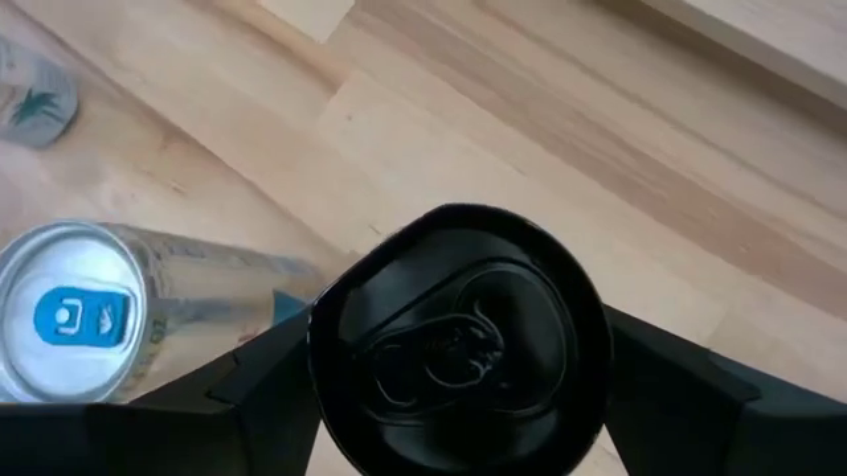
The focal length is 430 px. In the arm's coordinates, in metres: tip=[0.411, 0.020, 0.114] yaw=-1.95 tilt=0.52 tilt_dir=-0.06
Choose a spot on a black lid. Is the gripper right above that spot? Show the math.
Black lid: at (455, 336)
Going straight down, the gripper lands at: (462, 313)
Offset right in the picture: about 0.001 m
Offset up in the picture: about -0.003 m
Picture right, in the arm's axes = (cos(yaw), sin(yaw)) = (cos(-1.95), sin(-1.95)) = (-0.370, -0.929)
Picture up, in the arm's axes = (-sin(yaw), cos(yaw)) = (0.929, -0.370)
Move = offset right * picture right + offset up * picture up = 0.001 * (-0.370, -0.929) + (-0.003) * (0.929, -0.370) = (-0.003, 0.000) m
Goal = tip + move = (0.411, 0.020) + (-0.003, 0.000) = (0.408, 0.020) m
Distance to move = sqrt((-0.003)^2 + 0.000^2) = 0.003 m
Lined up (within 0.02 m)? 0.003 < 0.02, so yes
